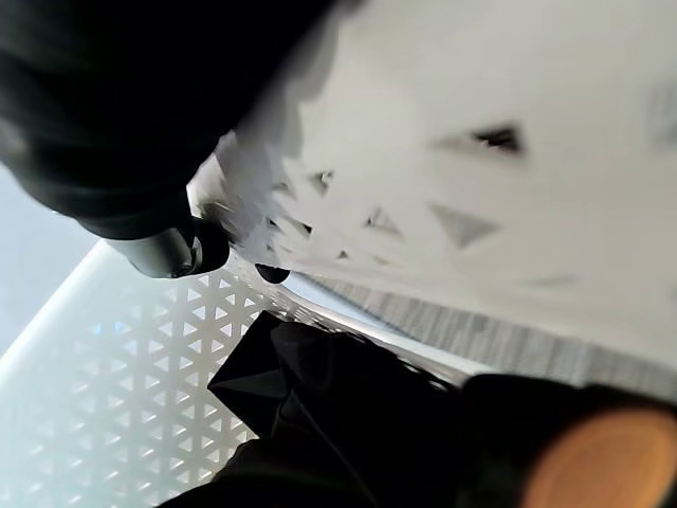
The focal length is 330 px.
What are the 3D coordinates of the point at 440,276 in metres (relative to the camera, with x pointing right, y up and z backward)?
(0.026, -0.002, -0.074)

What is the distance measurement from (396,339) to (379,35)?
98 millimetres

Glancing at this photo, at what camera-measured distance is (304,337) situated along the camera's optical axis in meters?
0.16

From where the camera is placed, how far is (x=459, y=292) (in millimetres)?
75

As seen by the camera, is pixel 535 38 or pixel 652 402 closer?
pixel 535 38

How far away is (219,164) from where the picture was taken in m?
0.09

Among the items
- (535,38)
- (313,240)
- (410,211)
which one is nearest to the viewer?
(535,38)

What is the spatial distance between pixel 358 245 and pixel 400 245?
0.01m

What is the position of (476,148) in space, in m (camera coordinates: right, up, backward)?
(0.020, 0.016, -0.043)

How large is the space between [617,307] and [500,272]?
0.058 feet

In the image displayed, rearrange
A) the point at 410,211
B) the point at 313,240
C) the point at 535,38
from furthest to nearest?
the point at 313,240 > the point at 410,211 > the point at 535,38

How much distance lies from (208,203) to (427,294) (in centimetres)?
7.7

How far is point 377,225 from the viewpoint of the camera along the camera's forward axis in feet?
0.23

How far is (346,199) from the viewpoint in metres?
0.07

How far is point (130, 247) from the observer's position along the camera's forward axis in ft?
0.30

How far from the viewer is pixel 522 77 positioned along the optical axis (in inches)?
1.34

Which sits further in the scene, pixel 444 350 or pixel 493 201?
pixel 444 350

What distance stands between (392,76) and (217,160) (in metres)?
0.06

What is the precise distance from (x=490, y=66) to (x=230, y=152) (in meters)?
0.06

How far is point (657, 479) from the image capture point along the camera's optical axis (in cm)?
6.1

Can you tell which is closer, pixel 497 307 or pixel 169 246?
pixel 497 307

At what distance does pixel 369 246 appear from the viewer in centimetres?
7.8

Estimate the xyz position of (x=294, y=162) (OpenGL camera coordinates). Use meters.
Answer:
(-0.006, 0.022, -0.068)
